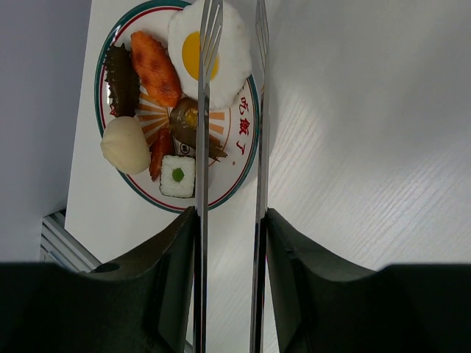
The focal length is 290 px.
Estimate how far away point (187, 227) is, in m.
0.117
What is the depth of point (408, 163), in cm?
20.9
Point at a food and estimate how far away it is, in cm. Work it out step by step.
Location: (154, 68)
Opposite edges: (136, 32), (173, 107)
Apparent size = √((173 − 136)² + (107 − 32)²) = 84 px
Actual size ≈ 7.4 cm
Depth = focal length × actual size ÷ apparent size = 290 × 7.4 ÷ 84 = 25.5 cm
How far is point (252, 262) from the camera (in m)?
0.305
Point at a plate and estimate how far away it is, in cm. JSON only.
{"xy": [232, 125], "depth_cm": 26.3}
